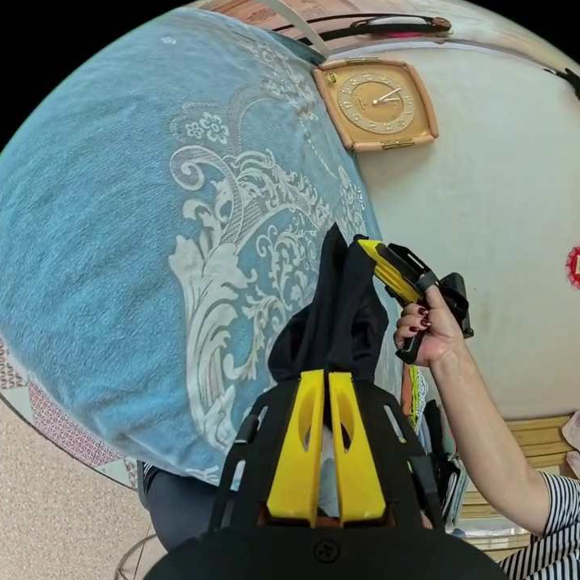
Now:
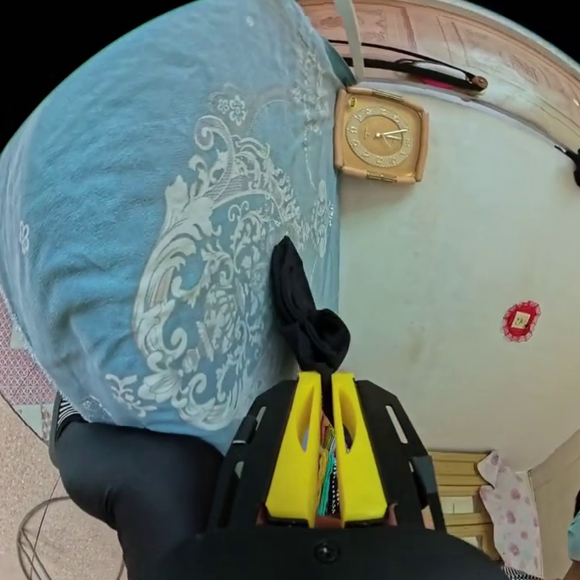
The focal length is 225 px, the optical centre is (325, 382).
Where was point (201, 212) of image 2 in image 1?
[225, 265]
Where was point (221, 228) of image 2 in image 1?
[255, 271]
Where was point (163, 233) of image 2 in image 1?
[189, 316]
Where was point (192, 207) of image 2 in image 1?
[212, 264]
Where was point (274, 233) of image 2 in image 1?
[313, 245]
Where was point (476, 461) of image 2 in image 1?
[560, 425]
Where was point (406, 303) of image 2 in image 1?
[464, 269]
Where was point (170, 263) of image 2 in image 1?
[213, 346]
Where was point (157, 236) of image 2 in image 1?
[184, 325]
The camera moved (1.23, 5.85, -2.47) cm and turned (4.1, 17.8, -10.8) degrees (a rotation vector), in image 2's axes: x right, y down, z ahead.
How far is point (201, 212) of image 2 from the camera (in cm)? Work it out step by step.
Same point in image 1: (225, 265)
Lens distortion: too large to triangulate
Depth ≈ 14.9 cm
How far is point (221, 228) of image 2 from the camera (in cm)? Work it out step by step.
Same point in image 1: (255, 271)
Lens distortion: too large to triangulate
Depth ≈ 18.5 cm
